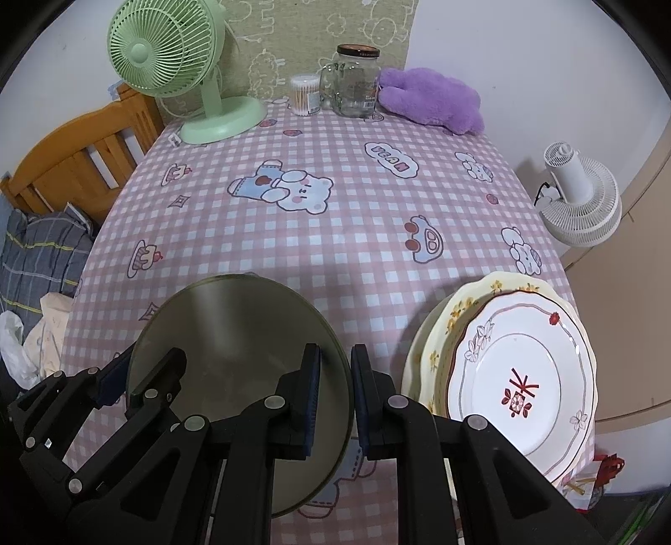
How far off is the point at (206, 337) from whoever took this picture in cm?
Seen from the camera, the point at (206, 337) lies at a depth of 14.7 cm.

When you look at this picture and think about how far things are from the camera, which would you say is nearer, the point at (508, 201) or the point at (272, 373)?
In the depth comparison of the point at (508, 201) and the point at (272, 373), the closer one is the point at (272, 373).

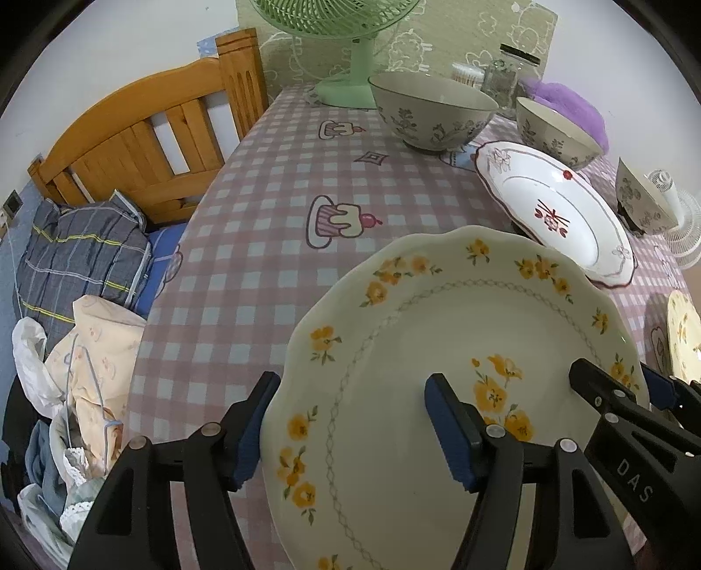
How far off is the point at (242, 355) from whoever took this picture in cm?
Seen from the camera, the point at (242, 355) lies at a depth of 13.7 cm.

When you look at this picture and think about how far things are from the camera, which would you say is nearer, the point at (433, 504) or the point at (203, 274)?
In the depth comparison of the point at (433, 504) and the point at (203, 274), the closer one is the point at (433, 504).

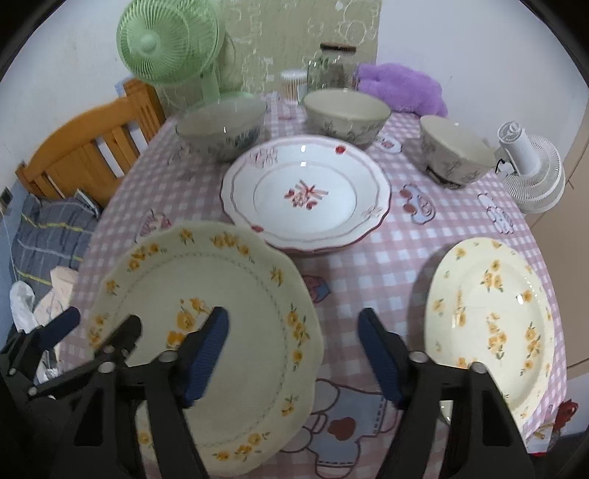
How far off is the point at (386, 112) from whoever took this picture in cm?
Seen from the camera, the point at (386, 112) lies at a depth of 25.6 cm.

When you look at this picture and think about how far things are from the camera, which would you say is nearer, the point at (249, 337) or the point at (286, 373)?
In the depth comparison of the point at (249, 337) and the point at (286, 373), the closer one is the point at (286, 373).

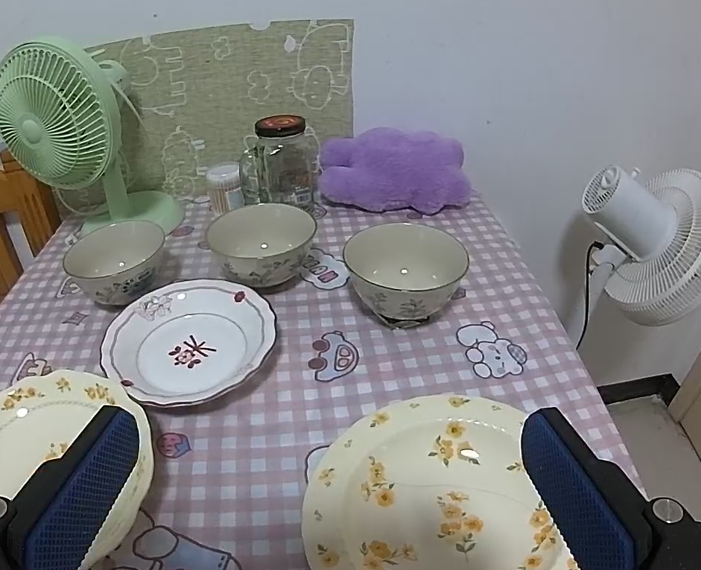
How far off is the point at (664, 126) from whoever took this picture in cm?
Seen from the camera, the point at (664, 126) lies at a depth of 72.9 cm.

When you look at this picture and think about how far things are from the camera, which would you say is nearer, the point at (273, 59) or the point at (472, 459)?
In the depth comparison of the point at (273, 59) and the point at (472, 459), the closer one is the point at (472, 459).

